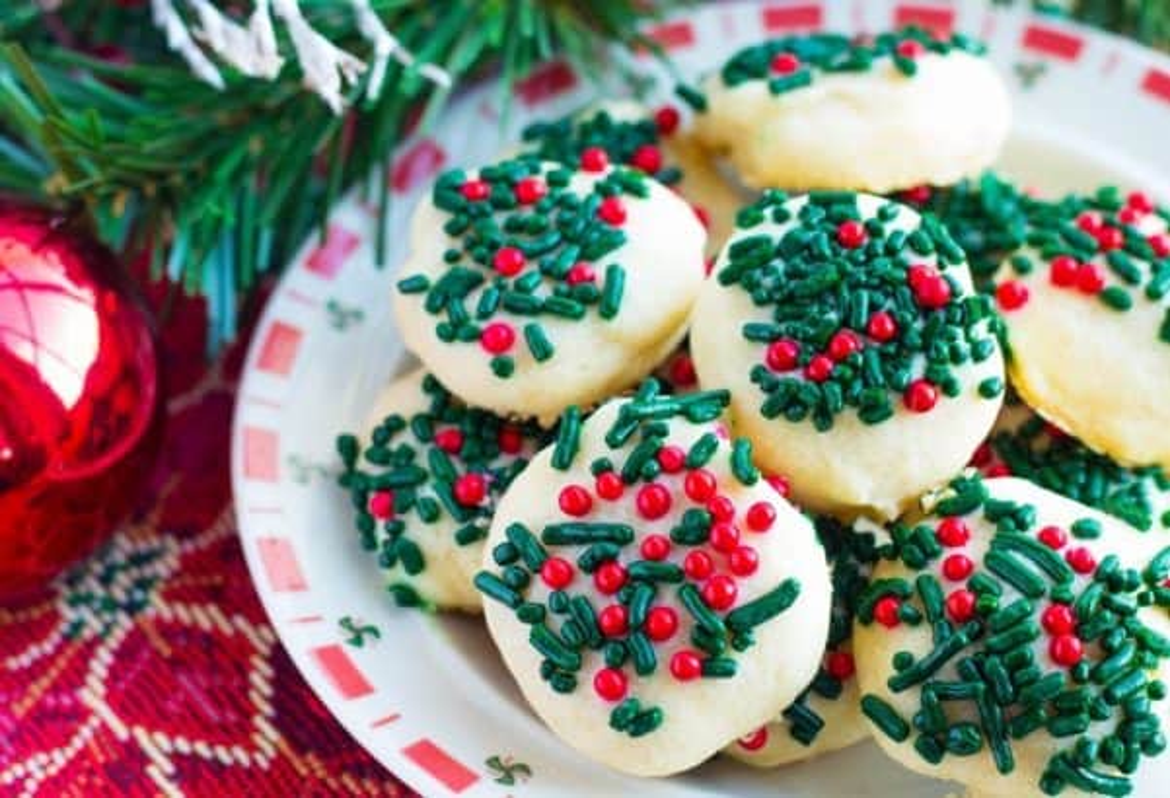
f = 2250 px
open gripper how much for the sprinkle-topped cookie seen at (655, 584)?
My estimate is 1.7 inches.
